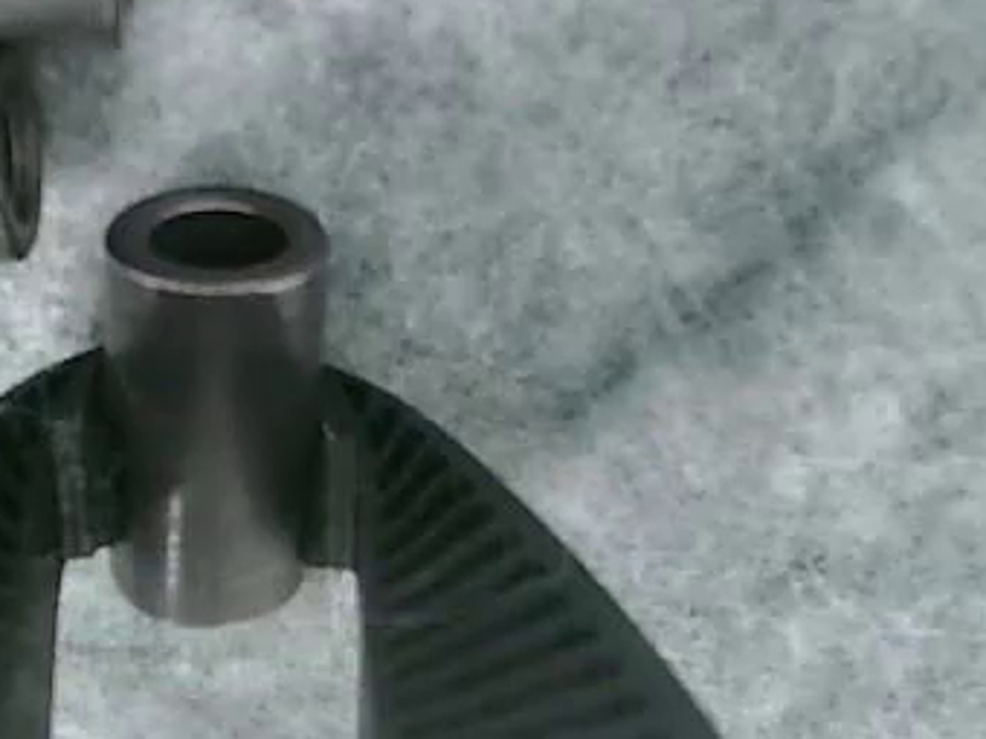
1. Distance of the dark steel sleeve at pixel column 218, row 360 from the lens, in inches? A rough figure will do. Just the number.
4
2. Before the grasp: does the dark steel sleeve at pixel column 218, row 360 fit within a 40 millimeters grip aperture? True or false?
true
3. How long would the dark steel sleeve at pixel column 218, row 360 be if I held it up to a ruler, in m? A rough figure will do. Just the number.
0.04
